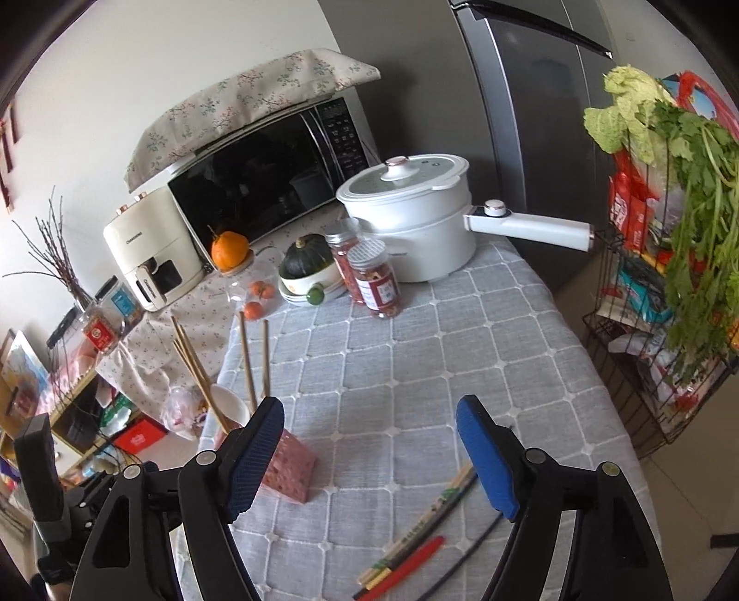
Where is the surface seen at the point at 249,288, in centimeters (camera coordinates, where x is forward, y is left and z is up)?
(57.0, 26.3, 8.0)

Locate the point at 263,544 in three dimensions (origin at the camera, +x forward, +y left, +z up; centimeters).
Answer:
(24.8, 13.0, -26.2)

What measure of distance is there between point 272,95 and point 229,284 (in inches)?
16.79

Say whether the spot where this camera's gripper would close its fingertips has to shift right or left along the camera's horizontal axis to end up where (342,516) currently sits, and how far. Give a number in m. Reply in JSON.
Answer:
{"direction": "left", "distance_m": 0.033}

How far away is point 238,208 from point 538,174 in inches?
26.26

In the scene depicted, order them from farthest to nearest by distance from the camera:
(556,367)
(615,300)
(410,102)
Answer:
(410,102)
(615,300)
(556,367)

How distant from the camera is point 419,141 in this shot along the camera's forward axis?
0.662m

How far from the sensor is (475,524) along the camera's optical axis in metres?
0.214

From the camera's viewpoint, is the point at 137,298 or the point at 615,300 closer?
the point at 615,300

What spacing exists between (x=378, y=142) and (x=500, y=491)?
3.340ft

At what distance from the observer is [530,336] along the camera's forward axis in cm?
34.6

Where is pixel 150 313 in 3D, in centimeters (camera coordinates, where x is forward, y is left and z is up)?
(62.4, 62.4, 3.5)

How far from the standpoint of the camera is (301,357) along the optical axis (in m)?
0.463

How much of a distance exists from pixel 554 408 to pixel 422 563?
220 millimetres

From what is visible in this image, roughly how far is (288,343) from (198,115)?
0.519 metres

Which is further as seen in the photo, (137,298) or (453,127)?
(137,298)

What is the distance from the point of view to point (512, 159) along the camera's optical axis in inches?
17.66

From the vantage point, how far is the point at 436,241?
42.8 centimetres

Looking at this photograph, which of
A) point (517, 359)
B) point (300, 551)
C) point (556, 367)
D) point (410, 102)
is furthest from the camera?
point (410, 102)

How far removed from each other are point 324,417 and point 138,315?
2.205 feet

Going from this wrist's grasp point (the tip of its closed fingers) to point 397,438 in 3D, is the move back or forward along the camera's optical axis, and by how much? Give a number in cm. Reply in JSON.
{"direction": "forward", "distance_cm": 18.5}

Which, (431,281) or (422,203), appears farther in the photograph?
(431,281)

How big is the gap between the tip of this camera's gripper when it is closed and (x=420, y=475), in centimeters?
19.8

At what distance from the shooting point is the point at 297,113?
0.486 metres

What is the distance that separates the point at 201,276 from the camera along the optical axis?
0.663 m

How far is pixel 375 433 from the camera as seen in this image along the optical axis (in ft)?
1.078

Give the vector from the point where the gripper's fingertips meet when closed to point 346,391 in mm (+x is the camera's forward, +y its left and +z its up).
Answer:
(258, 36, -55)
